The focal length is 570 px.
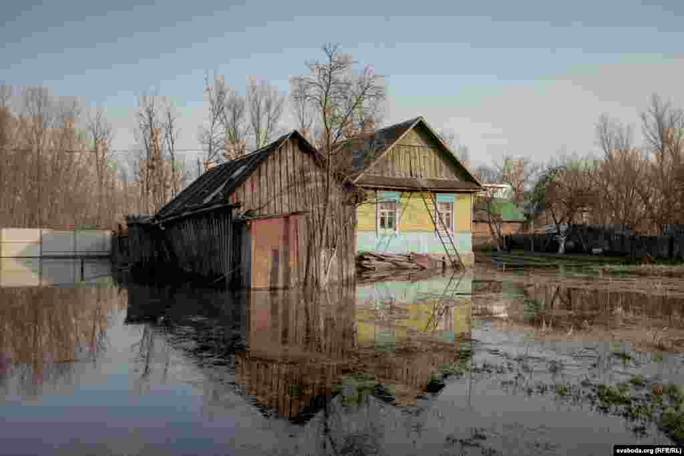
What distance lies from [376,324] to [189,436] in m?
6.22

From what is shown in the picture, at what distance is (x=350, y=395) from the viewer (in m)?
6.19

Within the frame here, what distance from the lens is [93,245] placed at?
40.8 m

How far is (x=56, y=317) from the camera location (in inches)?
462

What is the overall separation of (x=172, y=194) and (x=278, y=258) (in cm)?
3327

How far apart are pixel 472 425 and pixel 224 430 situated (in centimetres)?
232

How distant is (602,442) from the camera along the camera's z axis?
4.96 meters

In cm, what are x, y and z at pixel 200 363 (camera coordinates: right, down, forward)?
(-193, 185, 772)

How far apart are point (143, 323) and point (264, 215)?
5883 mm

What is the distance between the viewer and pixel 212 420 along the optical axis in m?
5.44

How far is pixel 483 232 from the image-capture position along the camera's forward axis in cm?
5838

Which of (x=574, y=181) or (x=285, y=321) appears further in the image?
(x=574, y=181)

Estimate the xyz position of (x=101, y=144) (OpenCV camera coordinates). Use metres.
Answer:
(-22.80, -7.91, 53.50)

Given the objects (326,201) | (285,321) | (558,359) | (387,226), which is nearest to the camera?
(558,359)

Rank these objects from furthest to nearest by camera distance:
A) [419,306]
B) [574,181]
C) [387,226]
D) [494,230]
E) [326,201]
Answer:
[494,230]
[574,181]
[387,226]
[326,201]
[419,306]

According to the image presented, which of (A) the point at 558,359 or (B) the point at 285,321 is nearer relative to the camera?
(A) the point at 558,359

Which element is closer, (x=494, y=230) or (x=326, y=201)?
(x=326, y=201)

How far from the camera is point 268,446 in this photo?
477cm

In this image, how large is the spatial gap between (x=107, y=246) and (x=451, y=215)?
86.1 feet

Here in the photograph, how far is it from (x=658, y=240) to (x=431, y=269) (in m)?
17.0

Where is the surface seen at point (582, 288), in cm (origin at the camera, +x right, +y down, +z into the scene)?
(759, 190, 1786)

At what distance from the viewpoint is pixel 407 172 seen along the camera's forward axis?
2714cm

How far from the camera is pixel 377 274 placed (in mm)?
23578
